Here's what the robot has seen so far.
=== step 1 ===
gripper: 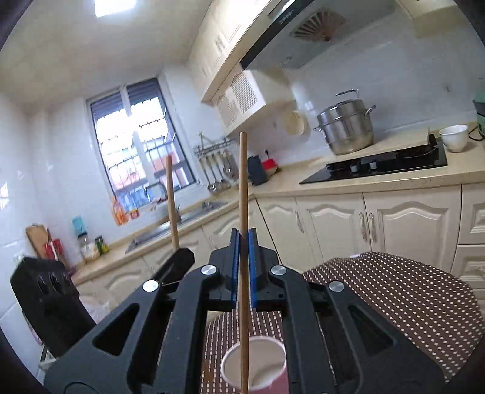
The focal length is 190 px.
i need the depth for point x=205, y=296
It's 0.06 m away.

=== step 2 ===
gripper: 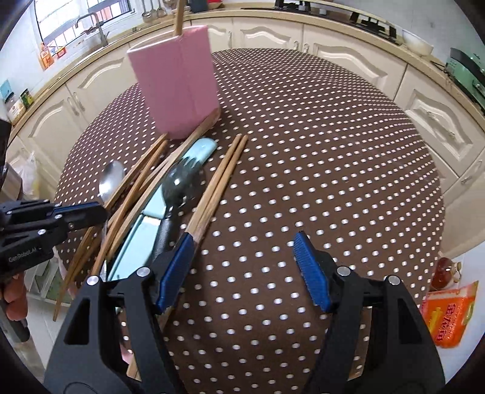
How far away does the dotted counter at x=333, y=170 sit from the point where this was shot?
I'd say 0.15 m.

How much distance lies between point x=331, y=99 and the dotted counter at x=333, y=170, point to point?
About 0.13 m, straight-line.

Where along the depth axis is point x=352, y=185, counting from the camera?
0.14 m or so.

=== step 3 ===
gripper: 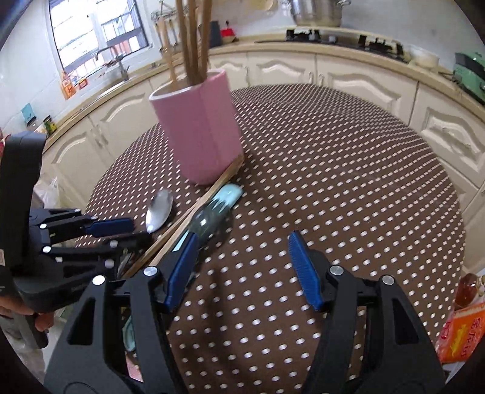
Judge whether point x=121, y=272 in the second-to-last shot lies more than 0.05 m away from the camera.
Yes.

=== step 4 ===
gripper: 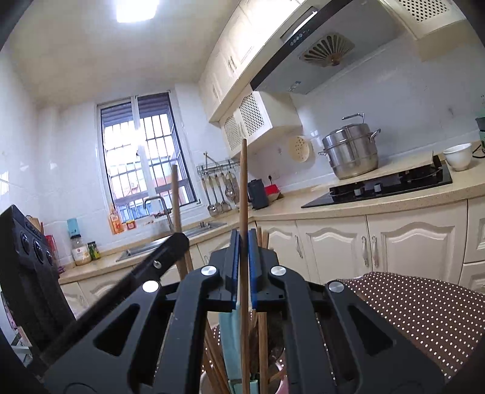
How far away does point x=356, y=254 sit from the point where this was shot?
It's about 0.63 m away.

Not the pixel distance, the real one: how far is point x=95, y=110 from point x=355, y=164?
About 2.27 m apart.

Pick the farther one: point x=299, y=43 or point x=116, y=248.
Point x=116, y=248, it's more distant.

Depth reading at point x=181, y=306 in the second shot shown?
Around 0.10 m.

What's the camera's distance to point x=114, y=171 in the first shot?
That's 1.48 m.

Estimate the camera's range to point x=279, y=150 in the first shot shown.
Looks like 1.77 m.

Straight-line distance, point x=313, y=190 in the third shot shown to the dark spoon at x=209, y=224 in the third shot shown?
Estimated: 0.10 m.

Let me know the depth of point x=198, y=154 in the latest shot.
It's about 1.76 m away.

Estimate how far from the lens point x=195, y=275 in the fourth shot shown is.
It's about 0.08 m away.

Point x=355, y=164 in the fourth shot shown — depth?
Maybe 0.78 m.

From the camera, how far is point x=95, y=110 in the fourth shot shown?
1.36 m, roughly.

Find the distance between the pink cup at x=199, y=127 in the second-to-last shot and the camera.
Maybe 0.16 m.

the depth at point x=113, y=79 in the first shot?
I'd estimate 1.35 m.

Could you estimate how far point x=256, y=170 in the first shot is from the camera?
1.50 m.

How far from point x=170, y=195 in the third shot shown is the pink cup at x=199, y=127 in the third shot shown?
0.08 m

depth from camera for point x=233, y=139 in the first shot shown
Looks like 1.89 m.

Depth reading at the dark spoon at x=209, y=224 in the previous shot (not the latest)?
Close to 0.16 m.

